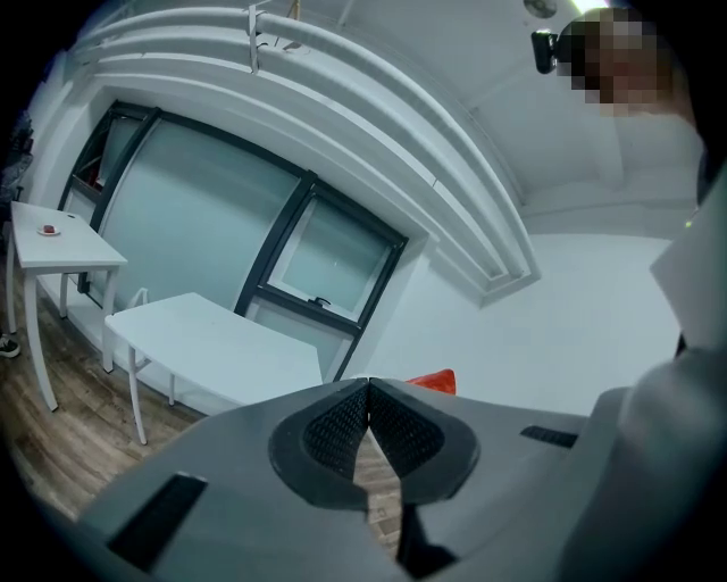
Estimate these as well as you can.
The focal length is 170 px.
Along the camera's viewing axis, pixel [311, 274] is 1.25 m out.
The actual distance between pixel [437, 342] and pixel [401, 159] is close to 1.43 m.
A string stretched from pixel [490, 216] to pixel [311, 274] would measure 1.36 m.
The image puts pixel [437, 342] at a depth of 1.41 m.
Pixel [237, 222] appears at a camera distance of 0.98 m.
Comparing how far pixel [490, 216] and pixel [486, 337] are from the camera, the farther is pixel [486, 337].
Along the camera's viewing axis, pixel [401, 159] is 0.90 m out.
